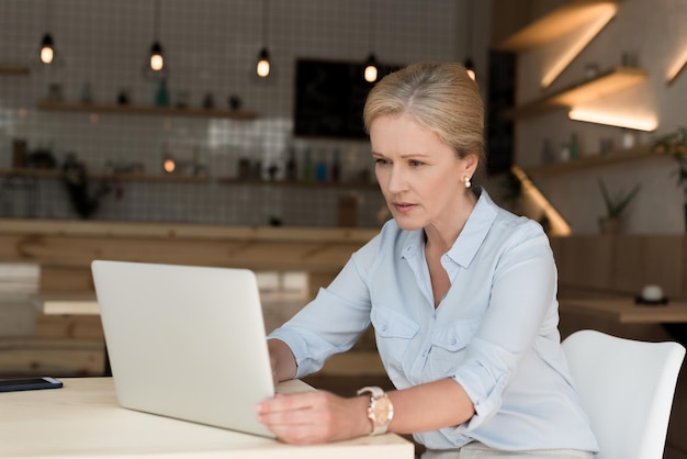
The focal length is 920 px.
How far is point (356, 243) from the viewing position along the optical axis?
5.74 metres

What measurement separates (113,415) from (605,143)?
4.77 meters

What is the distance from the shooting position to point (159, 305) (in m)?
1.15

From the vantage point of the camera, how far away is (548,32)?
21.5 ft

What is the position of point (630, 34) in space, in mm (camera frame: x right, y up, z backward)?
(1711, 1161, -5500)

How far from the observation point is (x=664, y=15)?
16.6 ft

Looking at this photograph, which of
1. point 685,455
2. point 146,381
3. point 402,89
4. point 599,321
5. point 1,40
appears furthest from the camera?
point 1,40

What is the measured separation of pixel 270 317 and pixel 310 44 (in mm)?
4990

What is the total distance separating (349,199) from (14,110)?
281 cm

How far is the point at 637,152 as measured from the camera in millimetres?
5027

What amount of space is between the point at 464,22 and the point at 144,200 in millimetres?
3097

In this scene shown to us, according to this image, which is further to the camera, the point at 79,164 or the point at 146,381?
the point at 79,164

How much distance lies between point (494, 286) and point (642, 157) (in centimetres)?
409

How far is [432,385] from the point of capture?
1197 millimetres

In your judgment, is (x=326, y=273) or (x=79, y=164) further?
(x=79, y=164)

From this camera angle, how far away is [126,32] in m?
7.54

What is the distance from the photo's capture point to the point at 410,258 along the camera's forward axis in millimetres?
1626

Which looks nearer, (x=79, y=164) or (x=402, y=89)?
(x=402, y=89)

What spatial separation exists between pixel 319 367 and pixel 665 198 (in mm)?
3856

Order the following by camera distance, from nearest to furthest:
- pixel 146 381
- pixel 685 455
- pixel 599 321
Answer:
pixel 146 381, pixel 685 455, pixel 599 321

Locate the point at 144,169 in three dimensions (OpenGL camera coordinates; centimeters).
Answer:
(-164, 49, -757)

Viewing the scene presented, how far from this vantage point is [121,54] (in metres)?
7.53

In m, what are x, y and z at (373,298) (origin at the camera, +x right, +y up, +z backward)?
(0.05, -0.12, -1.64)
